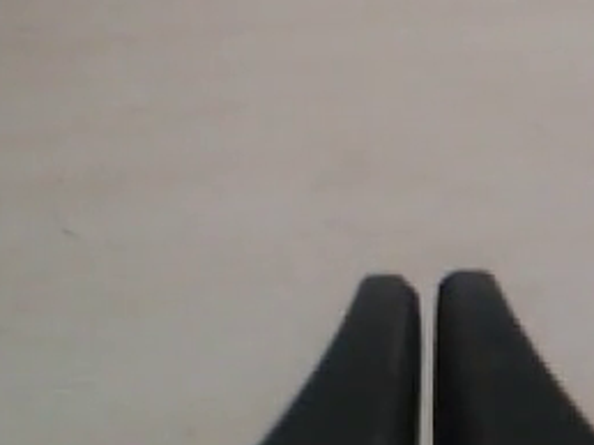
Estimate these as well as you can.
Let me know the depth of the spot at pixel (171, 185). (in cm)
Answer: 41.9 centimetres
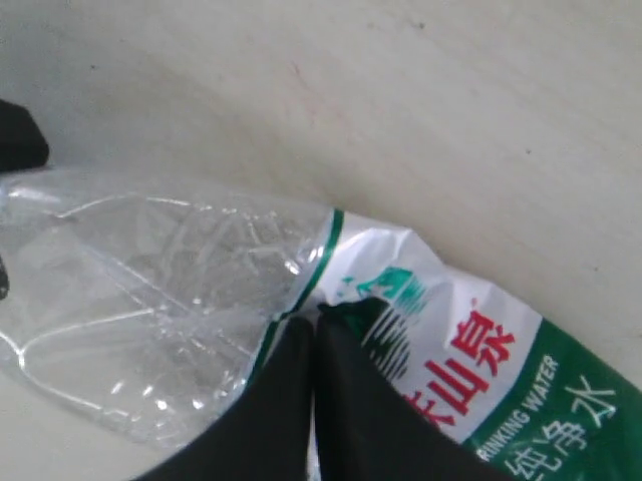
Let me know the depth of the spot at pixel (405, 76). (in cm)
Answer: 9.8 centimetres
